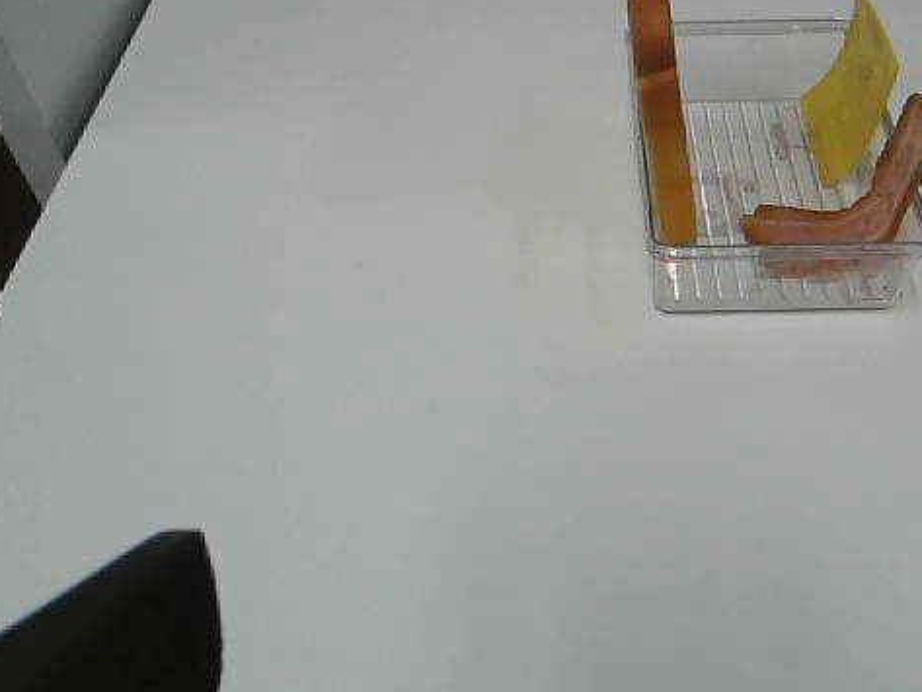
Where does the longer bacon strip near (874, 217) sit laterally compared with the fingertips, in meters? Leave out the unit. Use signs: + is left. -0.157
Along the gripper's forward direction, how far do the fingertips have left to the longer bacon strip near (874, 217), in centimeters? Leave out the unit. 37.9
